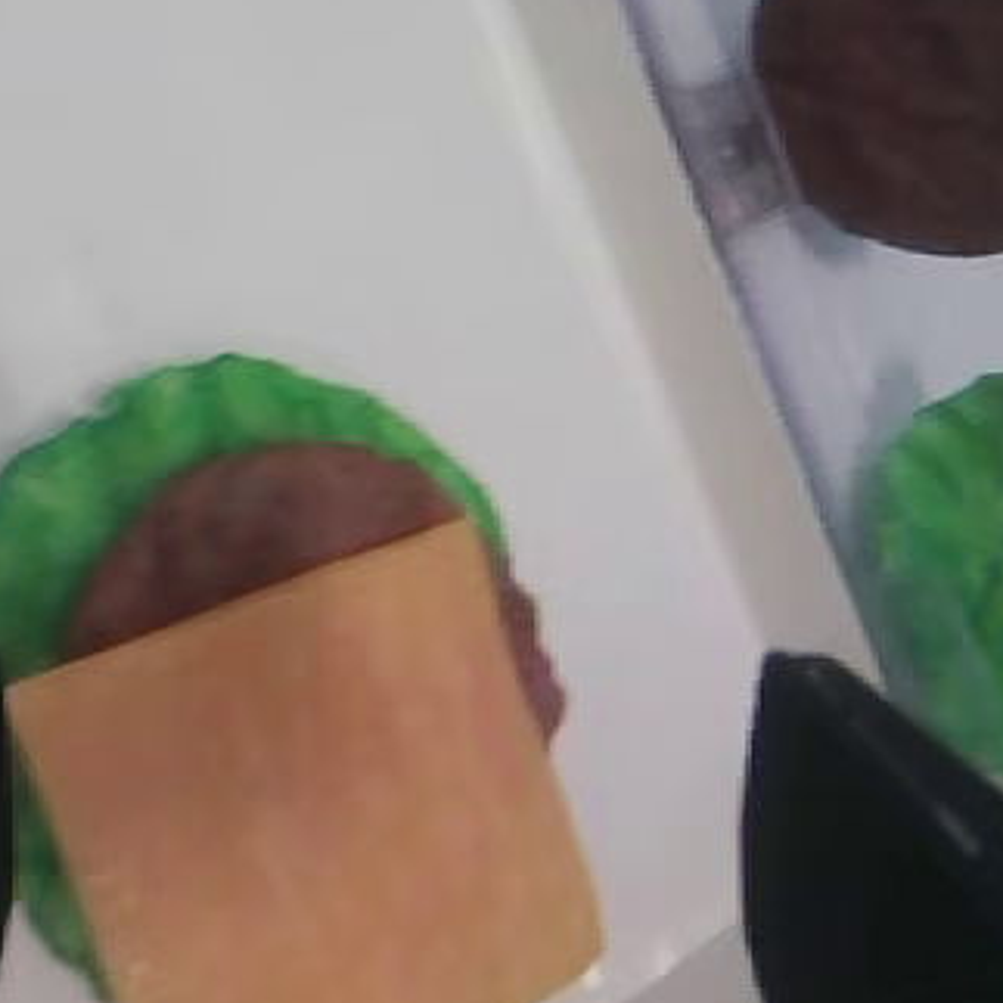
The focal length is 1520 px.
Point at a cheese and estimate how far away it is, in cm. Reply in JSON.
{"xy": [299, 793], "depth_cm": 23.9}
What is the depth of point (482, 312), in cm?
33.4
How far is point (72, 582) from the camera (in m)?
0.257
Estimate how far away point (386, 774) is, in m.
0.246
